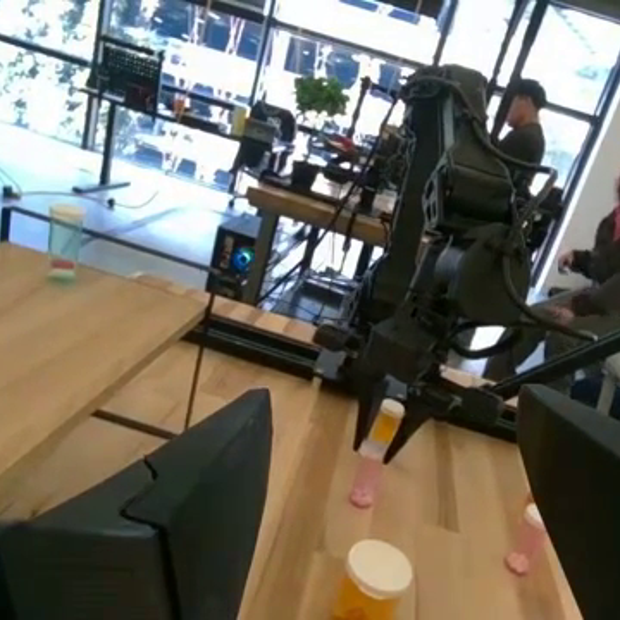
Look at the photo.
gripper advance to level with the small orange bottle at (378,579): 19.0 centimetres
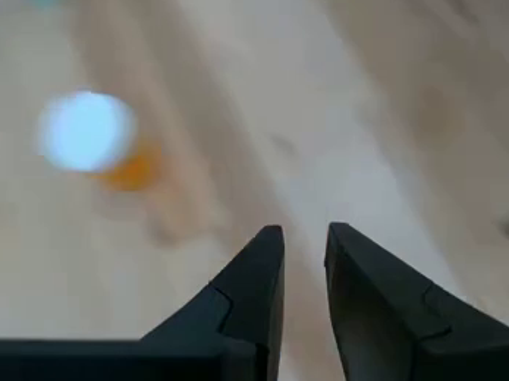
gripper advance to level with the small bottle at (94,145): 14.5 centimetres
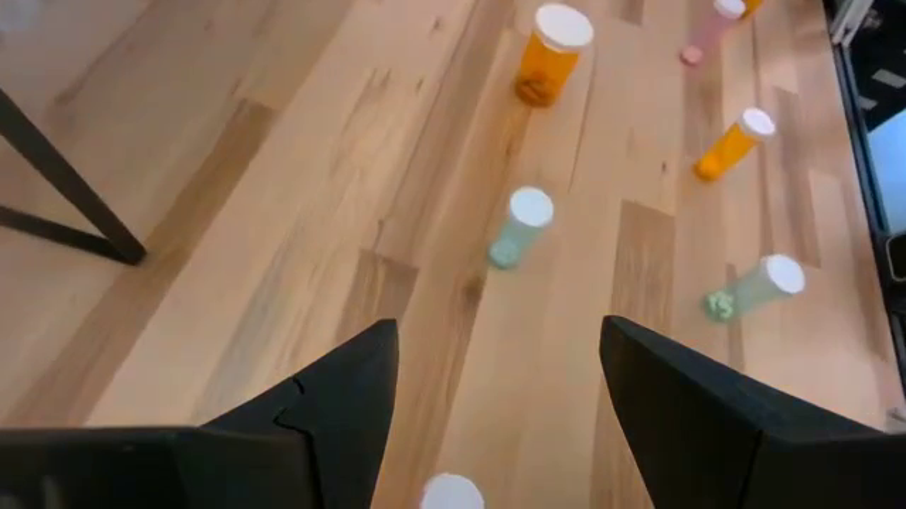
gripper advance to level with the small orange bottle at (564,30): 27.5 centimetres
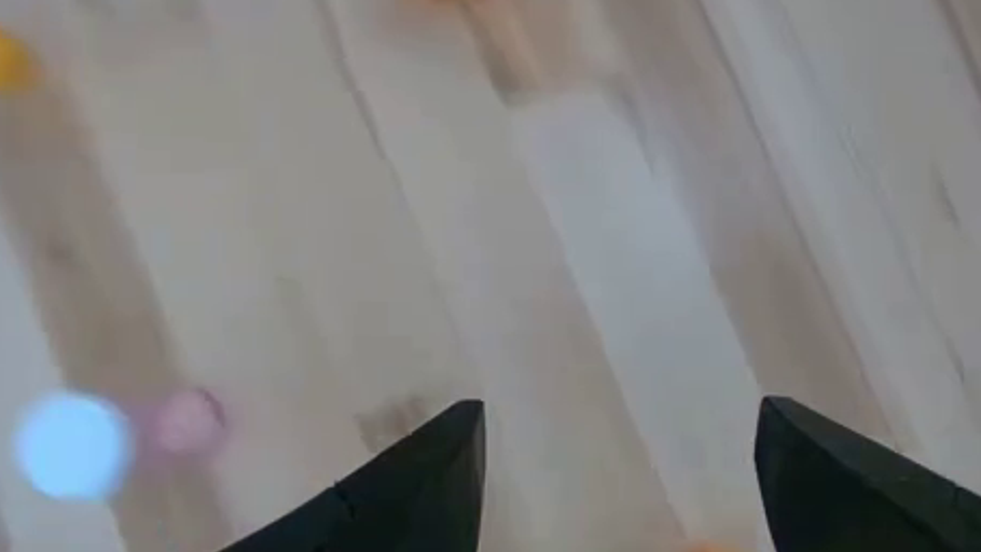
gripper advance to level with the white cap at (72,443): 5.8 centimetres
